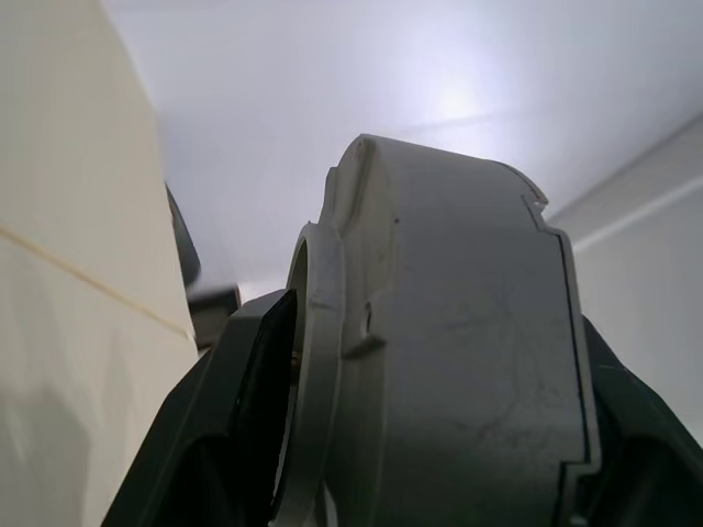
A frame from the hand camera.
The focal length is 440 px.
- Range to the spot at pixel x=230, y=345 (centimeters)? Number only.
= 7.3
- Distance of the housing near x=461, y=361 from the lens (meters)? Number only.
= 0.062
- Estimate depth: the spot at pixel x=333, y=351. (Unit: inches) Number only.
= 2.8
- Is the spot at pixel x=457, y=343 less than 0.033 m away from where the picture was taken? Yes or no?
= No.
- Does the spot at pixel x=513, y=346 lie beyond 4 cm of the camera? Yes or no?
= Yes.
